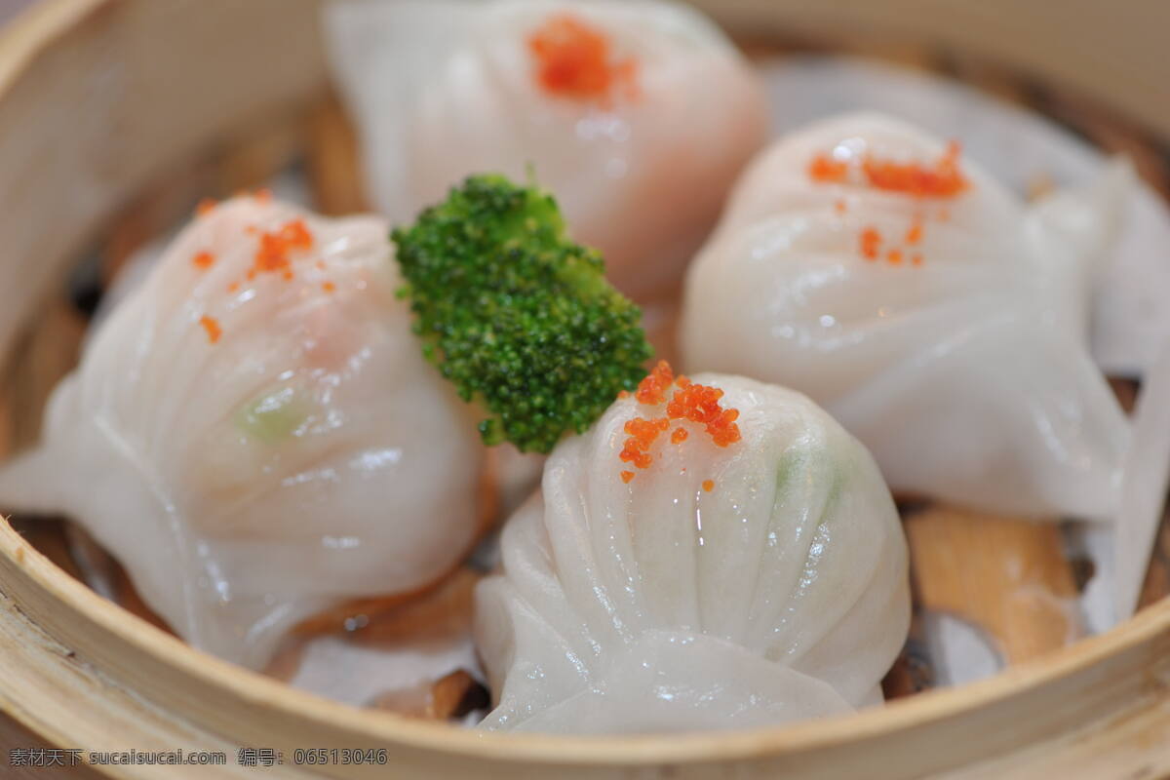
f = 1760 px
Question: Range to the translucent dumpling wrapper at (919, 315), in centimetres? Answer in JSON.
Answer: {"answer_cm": 20.3}

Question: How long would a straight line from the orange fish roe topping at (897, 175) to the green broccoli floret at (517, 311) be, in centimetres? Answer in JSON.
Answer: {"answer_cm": 5.2}

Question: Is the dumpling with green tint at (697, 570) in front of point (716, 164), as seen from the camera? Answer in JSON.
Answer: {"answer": true}

